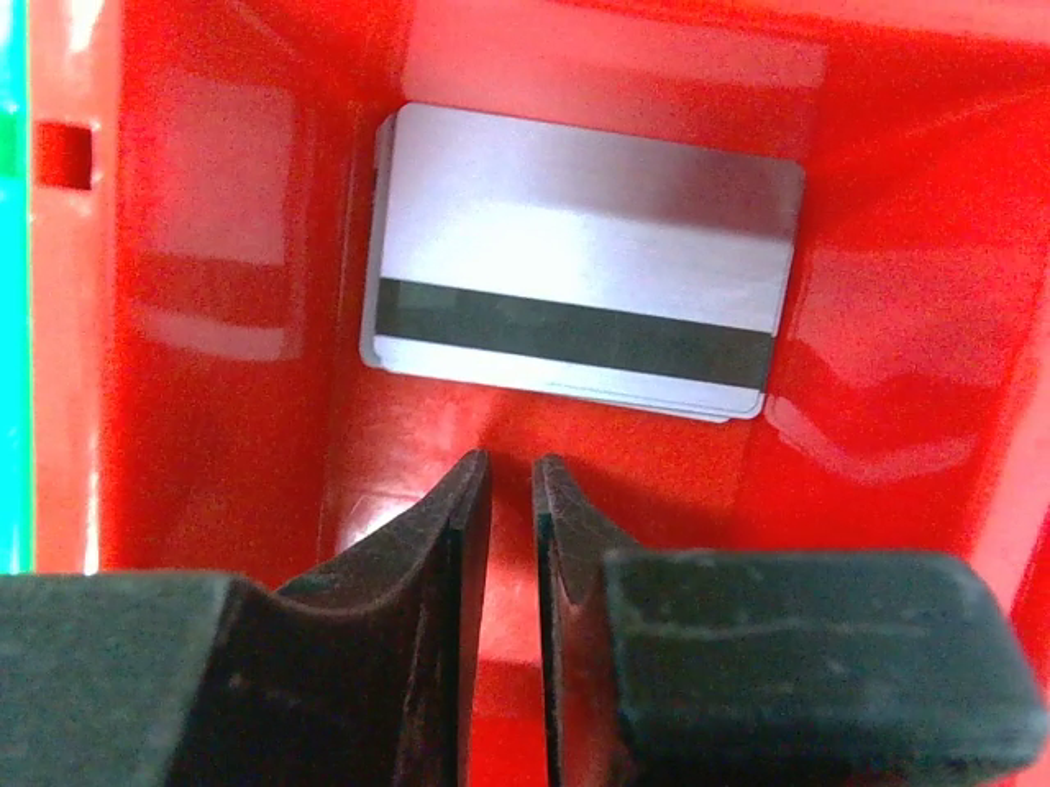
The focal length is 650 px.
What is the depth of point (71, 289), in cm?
6.9
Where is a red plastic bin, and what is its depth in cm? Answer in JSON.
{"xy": [217, 430], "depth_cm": 9.9}
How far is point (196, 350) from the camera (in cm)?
8.8
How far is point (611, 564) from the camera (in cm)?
3.6
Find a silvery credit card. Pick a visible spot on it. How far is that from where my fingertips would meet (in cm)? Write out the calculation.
Where the fingertips would meet: at (523, 461), depth: about 14.9 cm
Silvery credit card: at (581, 263), depth: about 13.9 cm
Ahead = object depth - fingertip depth = 13.9 - 14.9 = -1.0 cm
Right of the fingertips: about 1.3 cm
Down from the fingertips: about -4.4 cm
Straight-line distance = sqrt(ahead^2 + right^2 + down^2) = sqrt((-1.0)^2 + 1.3^2 + (-4.4)^2) = 4.7 cm
